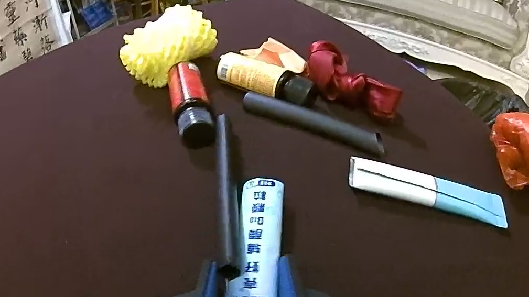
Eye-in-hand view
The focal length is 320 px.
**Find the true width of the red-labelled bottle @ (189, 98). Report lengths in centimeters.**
About 2.2 cm, judging by the image.

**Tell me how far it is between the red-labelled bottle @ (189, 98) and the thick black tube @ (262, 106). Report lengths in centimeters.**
Roughly 4.5 cm in a straight line.

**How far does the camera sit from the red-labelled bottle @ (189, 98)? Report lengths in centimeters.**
Maybe 18.0 cm.

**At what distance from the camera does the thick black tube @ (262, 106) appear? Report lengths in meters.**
Somewhere near 0.194 m.

